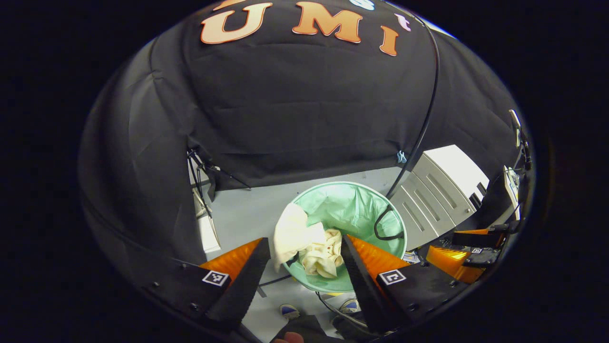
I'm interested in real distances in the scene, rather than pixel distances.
1. Distance from the spot at pixel <421, 189> to the spot at pixel <429, 179>? Reply in plain English.
The Euclidean distance from the spot at pixel <429, 179> to the spot at pixel <421, 189> measures 9.3cm.
2. When you look at this photo, can you tell me which of the two, the spot at pixel <243, 65> or the spot at pixel <429, 179>, is positioned farther away from the camera that took it? Reply in plain English.
Looking at the spot at pixel <243, 65> and the spot at pixel <429, 179>, the one further back is the spot at pixel <429, 179>.
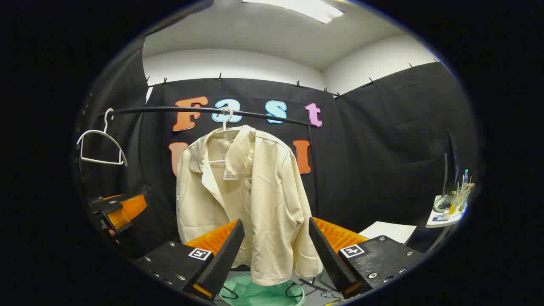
3. Distance from the spot at pixel <386, 139> to the spot at pixel <350, 165>? Reply in plain English.
The Euclidean distance from the spot at pixel <350, 165> to the spot at pixel <386, 139> measures 55.4cm.
4. When you look at this photo, can you tell me which of the two, the spot at pixel <360, 84> or the spot at pixel <282, 190>, is positioned farther away from the camera that took it? Reply in plain English.
Looking at the spot at pixel <360, 84> and the spot at pixel <282, 190>, the one further back is the spot at pixel <360, 84>.
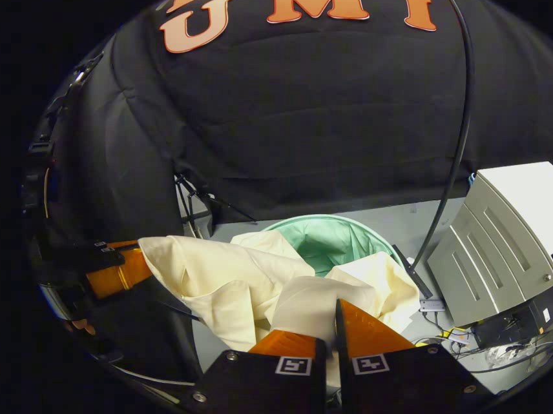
5. Distance from the spot at pixel <407, 111> to the spot at pixel <263, 165>? Reply in plain English.
The Euclidean distance from the spot at pixel <263, 165> to the spot at pixel <407, 111> measures 70.0cm.
6. When you look at this photo, can you tell me which of the two, the spot at pixel <263, 165> or the spot at pixel <351, 78>, is positioned farther away from the camera that took it? Reply in plain English.
Looking at the spot at pixel <263, 165> and the spot at pixel <351, 78>, the one further back is the spot at pixel <263, 165>.
